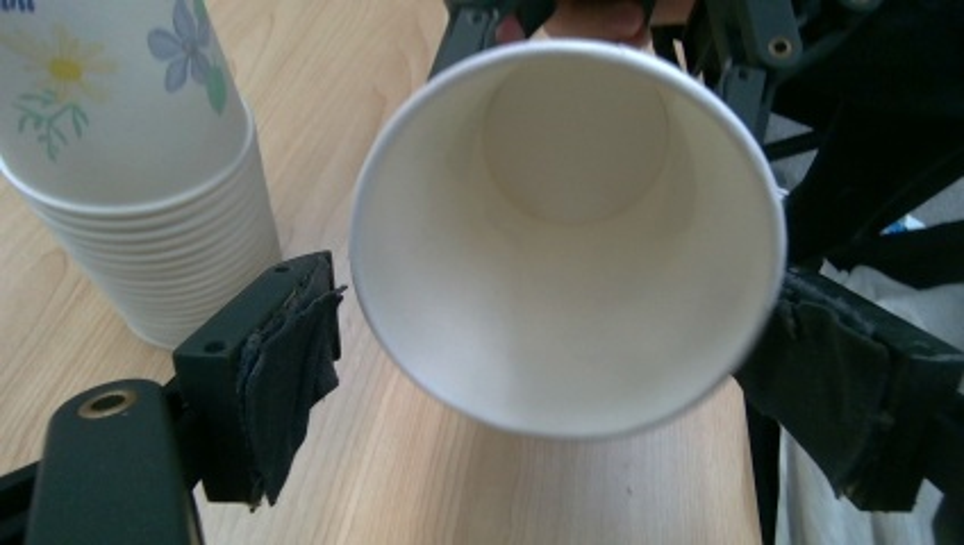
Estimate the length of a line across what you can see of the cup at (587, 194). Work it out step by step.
True size ≈ 6.2 cm
Edge pixels: (477, 416), (655, 60)
Size in the image = √((655 − 477)² + (416 − 60)²) = 398 px
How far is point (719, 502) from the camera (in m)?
0.226
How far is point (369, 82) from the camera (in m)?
0.346
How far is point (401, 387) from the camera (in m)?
0.228
